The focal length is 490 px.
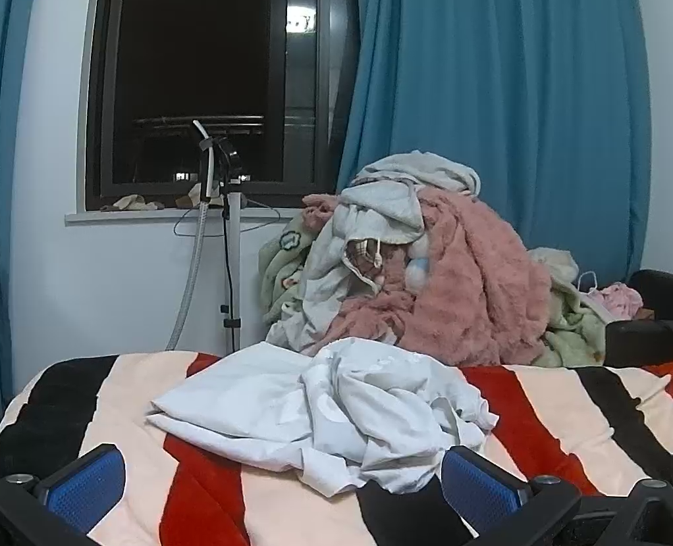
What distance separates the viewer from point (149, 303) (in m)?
1.704

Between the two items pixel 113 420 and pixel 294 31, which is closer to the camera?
pixel 113 420

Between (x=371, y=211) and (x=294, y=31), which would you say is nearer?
(x=371, y=211)

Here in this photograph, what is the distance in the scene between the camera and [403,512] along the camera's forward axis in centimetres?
39.6

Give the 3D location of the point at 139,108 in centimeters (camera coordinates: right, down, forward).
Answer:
(-73.9, -66.1, 172.6)

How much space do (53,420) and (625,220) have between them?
2.236m

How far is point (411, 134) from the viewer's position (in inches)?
68.09

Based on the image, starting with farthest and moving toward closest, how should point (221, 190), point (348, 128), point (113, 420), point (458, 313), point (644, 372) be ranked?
point (348, 128), point (221, 190), point (458, 313), point (644, 372), point (113, 420)

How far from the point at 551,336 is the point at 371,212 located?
2.127ft

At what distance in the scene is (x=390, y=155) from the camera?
1.736 meters

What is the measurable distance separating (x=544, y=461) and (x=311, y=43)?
1.766 metres

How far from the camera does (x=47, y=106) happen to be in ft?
5.120

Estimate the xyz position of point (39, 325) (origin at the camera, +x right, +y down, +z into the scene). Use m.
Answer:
(-1.140, 0.176, 1.638)

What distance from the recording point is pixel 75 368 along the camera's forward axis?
1.946 feet

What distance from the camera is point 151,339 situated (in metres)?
1.718

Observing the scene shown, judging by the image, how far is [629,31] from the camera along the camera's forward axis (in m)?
1.797

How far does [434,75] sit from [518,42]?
1.415ft

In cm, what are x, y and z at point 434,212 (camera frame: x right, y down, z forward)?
(26.4, -16.4, 129.8)

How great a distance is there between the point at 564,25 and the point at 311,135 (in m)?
1.220

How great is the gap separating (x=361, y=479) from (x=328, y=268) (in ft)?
3.070

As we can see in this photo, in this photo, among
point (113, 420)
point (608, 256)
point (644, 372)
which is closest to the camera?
point (113, 420)

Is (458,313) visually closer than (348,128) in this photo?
Yes

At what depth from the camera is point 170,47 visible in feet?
5.630
